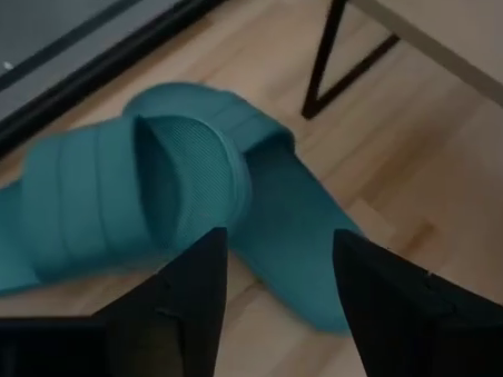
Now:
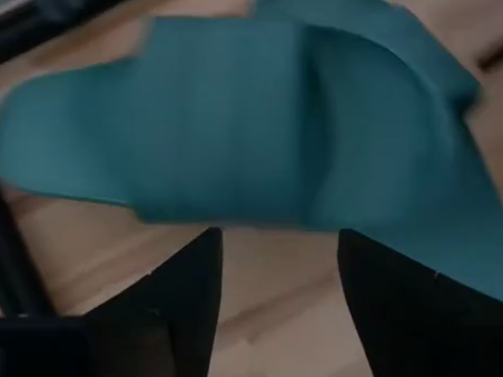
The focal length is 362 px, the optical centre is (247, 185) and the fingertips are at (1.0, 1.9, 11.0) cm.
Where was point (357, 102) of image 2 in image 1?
[187, 158]
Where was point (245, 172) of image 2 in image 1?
[107, 223]
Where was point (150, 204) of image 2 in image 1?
[46, 265]
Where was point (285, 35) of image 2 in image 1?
[124, 128]
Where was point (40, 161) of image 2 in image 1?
out of view
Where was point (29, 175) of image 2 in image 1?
out of view
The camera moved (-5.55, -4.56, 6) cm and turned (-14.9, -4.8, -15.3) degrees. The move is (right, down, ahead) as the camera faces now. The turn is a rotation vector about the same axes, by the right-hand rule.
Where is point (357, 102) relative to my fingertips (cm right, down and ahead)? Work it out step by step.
Match in image 1: (187, 158)
Lens distortion: small
Corrected for the turn = (187, 158) rotated by (14.9, 4.8, 15.3) degrees = (238, 49)
Disparity in x = 238 - 357 = -119 px
Pixels from centre = 238 - 247 = -9 px
Depth = (focal length * move right - pixels from centre * move ahead) / disparity = (362 * (-5.55) - (-9) * 6) / (-119) = (-2009.1 - (-54)) / (-119) = -1955.1 / (-119) = 16.4 cm
Right of the camera = (x - centre x) * depth / focal length = (357 - 247) * 16.4 / 362 = 5.0 cm
Down from the camera = (y - centre y) * depth / focal length = (102 - 185) * 16.4 / 362 = -3.8 cm
Offset = (right, down, depth) - fingertips = (5.0, -3.8, 16.4) - (1.0, 1.9, 11.0) = (4.0, -5.7, 5.4) cm
Between the fingers? no
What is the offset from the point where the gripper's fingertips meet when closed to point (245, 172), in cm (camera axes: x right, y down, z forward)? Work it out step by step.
Match in image 1: (107, 223)
Lens distortion: small
Corrected for the turn = (107, 223) rotated by (14.9, 4.8, 15.3) degrees = (146, 95)
Disparity in x = 146 - 245 = -99 px
Pixels from centre = 146 - 247 = -101 px
Depth = (focal length * move right - pixels from centre * move ahead) / disparity = (362 * (-5.55) - (-101) * 6) / (-99) = (-2009.1 - (-606)) / (-99) = -1403.1 / (-99) = 14.2 cm
Right of the camera = (x - centre x) * depth / focal length = (245 - 247) * 14.2 / 362 = -0.1 cm
Down from the camera = (y - centre y) * depth / focal length = (172 - 185) * 14.2 / 362 = -0.5 cm
Offset = (right, down, depth) - fingertips = (-0.1, -0.5, 14.2) - (1.0, 1.9, 11.0) = (-1.1, -2.4, 3.2) cm
Between the fingers? no
